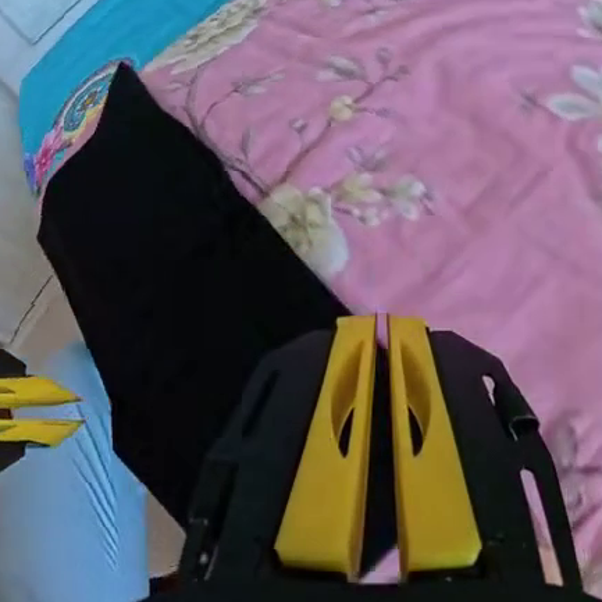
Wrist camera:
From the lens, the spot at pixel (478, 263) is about 268mm away.
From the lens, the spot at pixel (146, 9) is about 681mm away.
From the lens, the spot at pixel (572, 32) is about 297mm away.
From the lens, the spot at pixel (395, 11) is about 380mm away.
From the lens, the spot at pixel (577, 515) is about 189mm away.
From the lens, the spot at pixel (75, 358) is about 489mm away.
